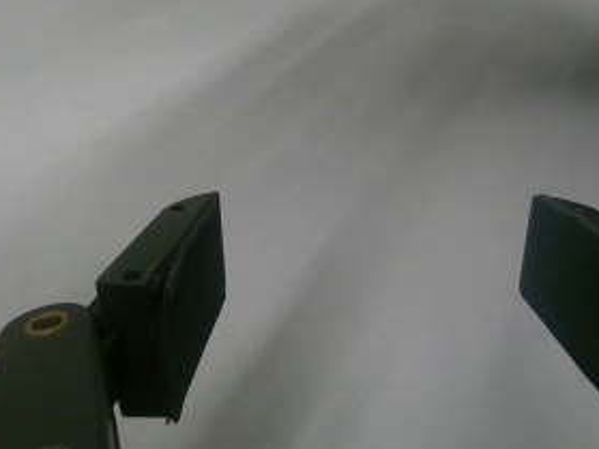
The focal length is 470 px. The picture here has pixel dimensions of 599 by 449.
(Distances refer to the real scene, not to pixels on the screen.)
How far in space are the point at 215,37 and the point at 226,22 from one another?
0.55 inches

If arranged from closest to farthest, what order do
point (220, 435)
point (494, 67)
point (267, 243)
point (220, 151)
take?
point (220, 435)
point (267, 243)
point (220, 151)
point (494, 67)

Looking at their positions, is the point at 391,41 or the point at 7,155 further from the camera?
the point at 391,41

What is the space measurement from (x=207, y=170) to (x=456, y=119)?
12.0cm

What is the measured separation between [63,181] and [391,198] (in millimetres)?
122

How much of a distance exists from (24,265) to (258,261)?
73 mm

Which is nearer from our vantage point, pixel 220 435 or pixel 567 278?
pixel 567 278

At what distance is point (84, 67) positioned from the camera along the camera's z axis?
0.204 m

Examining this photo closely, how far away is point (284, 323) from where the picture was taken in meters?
0.150

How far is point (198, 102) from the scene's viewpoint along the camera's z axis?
20.1cm

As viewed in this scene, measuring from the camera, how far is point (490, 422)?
0.140 meters

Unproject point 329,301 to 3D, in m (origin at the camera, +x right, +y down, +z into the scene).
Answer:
(0.010, 0.026, 0.156)

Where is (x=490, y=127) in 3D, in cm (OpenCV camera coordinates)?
(9.2, -4.6, 21.7)

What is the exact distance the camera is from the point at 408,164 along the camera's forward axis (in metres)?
0.196

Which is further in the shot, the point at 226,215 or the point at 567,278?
the point at 226,215

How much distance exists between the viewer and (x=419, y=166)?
7.74 inches

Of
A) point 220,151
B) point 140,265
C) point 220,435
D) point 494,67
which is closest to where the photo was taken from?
point 140,265

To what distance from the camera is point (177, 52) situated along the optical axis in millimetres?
218

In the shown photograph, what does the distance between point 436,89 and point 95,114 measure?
157 millimetres

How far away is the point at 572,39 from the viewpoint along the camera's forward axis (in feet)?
0.894

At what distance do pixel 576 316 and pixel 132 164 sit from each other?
0.154m

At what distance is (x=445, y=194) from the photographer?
190 millimetres

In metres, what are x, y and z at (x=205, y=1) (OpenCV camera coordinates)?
(-0.049, -0.117, 0.243)
